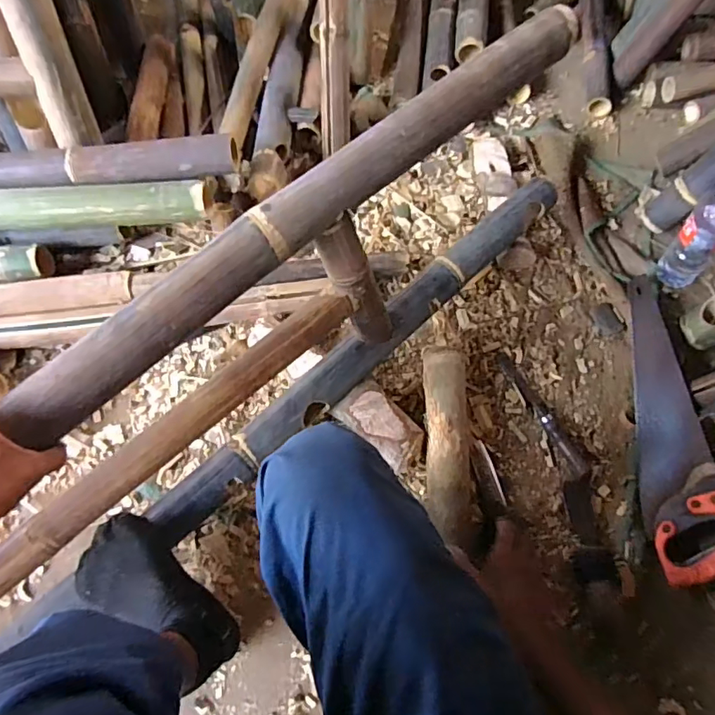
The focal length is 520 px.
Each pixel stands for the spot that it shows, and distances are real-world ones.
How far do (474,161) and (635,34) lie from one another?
0.478m

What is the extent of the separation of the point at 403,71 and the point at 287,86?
0.298 metres

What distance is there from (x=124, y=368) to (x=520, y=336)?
632 millimetres

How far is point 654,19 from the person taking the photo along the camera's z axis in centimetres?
107.5

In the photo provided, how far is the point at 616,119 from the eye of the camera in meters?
1.122

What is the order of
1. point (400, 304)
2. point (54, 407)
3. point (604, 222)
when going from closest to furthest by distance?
point (54, 407) < point (400, 304) < point (604, 222)

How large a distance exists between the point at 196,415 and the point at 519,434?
1.605 ft

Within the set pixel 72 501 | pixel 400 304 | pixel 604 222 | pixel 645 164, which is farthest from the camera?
pixel 645 164

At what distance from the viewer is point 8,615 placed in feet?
2.345

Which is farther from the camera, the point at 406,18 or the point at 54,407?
the point at 406,18

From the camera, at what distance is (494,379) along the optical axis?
0.855m

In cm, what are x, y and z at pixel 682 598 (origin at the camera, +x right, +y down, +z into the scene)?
(44.6, 33.1, 66.6)

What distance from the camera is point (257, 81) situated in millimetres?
1080

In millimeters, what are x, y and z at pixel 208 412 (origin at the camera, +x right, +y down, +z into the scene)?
(-176, 68, 636)

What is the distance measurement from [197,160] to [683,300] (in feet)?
2.908

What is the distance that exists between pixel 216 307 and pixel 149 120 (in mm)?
684

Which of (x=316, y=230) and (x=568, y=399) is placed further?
(x=568, y=399)

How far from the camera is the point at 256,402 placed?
2.787 feet

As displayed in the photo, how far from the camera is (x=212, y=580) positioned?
72.8cm

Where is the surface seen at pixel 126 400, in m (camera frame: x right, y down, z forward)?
(-0.370, 0.072, 0.868)

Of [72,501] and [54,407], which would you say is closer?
[54,407]

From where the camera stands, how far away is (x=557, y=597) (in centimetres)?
68.8

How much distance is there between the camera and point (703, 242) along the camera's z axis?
2.672ft
